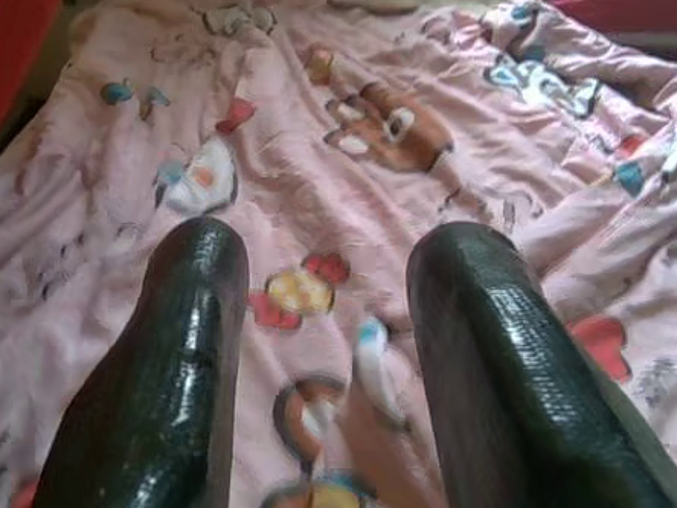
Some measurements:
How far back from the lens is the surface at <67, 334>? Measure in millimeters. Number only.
493
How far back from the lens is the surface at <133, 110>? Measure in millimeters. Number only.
789
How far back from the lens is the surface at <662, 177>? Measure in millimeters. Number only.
693
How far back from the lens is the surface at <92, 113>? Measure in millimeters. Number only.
766
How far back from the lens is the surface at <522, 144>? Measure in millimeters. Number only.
814
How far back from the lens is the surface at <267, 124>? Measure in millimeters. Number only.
776
